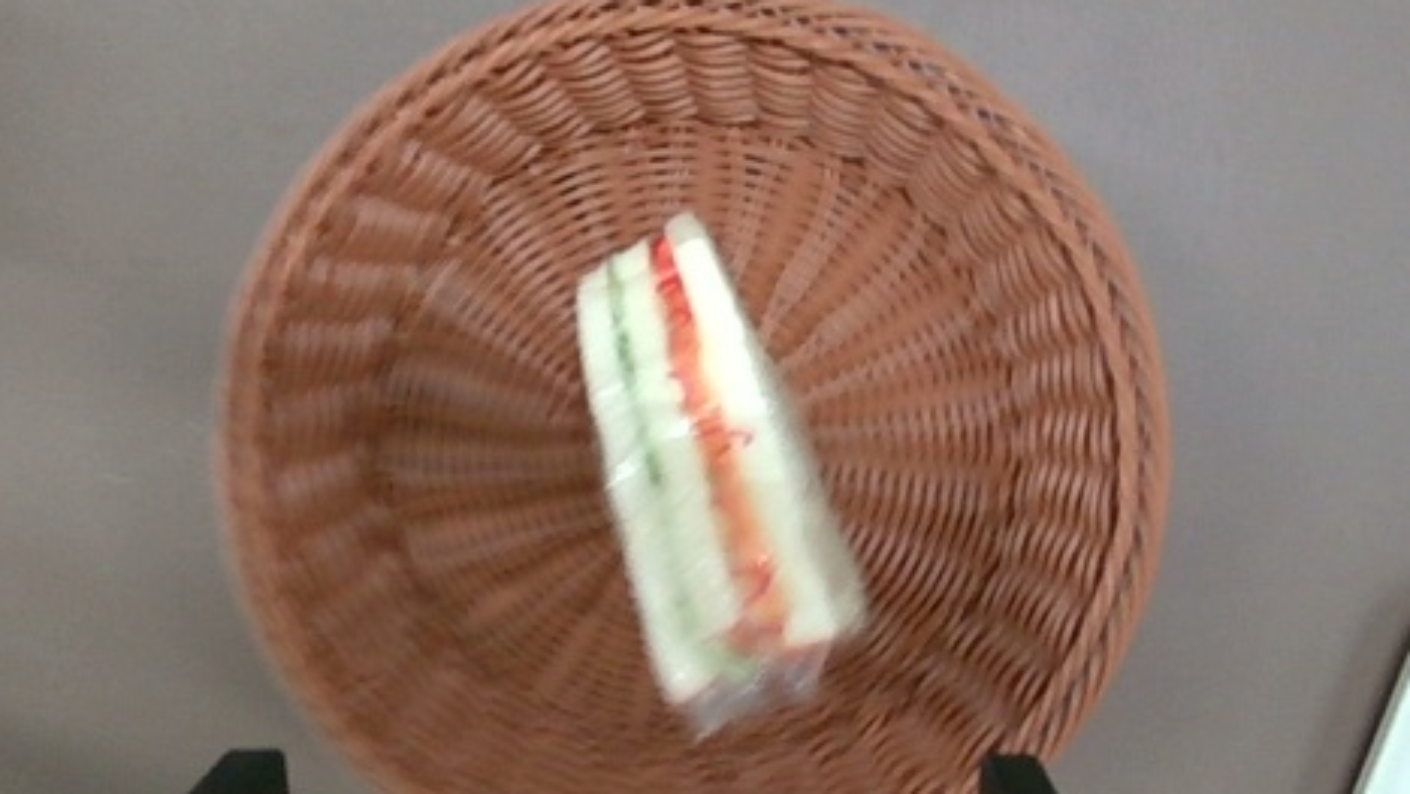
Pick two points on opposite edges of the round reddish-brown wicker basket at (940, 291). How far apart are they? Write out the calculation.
Real span ≈ 28.8 cm
Edge pixels: (221, 445), (1163, 445)
Span in pixels = 1163 - 221 = 942 px
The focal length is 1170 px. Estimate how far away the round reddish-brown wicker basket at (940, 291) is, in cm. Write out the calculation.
Distance = focal length × real span / span in pixels = 1170 × 28.8 / 942 = 35.8 cm
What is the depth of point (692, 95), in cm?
37.2
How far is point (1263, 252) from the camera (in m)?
0.397
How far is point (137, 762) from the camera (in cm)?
42.9
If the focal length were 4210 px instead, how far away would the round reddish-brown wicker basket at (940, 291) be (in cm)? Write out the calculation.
Distance = focal length × real span / span in pixels = 4210 × 28.8 / 942 = 128.7 cm
